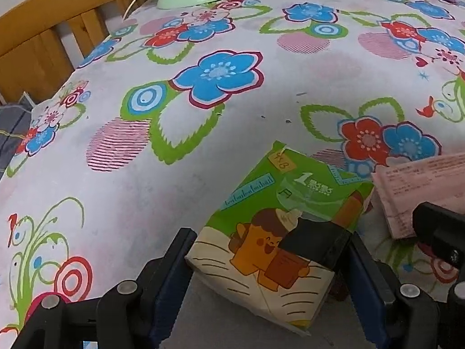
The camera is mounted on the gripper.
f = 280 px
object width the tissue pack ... 5 cm
